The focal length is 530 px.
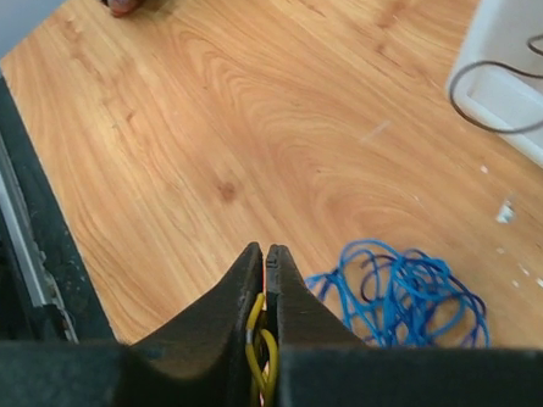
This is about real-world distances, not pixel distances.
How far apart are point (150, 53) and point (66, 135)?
10.2 cm

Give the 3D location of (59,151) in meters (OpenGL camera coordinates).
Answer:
(-0.180, 0.045, -0.451)

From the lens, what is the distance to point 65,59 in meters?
0.51

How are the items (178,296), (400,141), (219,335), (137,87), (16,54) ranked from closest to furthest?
(219,335) → (400,141) → (178,296) → (137,87) → (16,54)

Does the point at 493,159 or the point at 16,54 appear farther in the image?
the point at 16,54

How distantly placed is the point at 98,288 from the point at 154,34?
0.23m

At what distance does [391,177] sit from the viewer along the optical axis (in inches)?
12.10

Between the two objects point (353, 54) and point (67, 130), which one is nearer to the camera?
point (353, 54)

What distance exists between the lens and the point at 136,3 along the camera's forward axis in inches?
18.54

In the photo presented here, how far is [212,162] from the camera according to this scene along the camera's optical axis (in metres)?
0.37

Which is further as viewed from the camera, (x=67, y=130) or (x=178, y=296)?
(x=67, y=130)

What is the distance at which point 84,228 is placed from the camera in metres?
0.40

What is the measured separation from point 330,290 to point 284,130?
4.66 inches

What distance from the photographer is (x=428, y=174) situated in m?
0.30

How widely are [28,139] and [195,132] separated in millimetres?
200

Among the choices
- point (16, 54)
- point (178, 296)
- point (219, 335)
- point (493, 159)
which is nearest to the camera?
point (219, 335)

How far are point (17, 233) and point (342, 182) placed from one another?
0.903ft

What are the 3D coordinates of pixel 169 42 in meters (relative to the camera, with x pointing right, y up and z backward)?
(-0.088, 0.140, -0.451)

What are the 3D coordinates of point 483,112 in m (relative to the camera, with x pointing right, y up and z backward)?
(0.106, 0.045, -0.256)

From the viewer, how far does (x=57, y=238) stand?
0.42 meters

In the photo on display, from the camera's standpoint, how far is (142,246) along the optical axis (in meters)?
0.37

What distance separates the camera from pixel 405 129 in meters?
0.32

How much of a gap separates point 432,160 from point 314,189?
7.3 cm
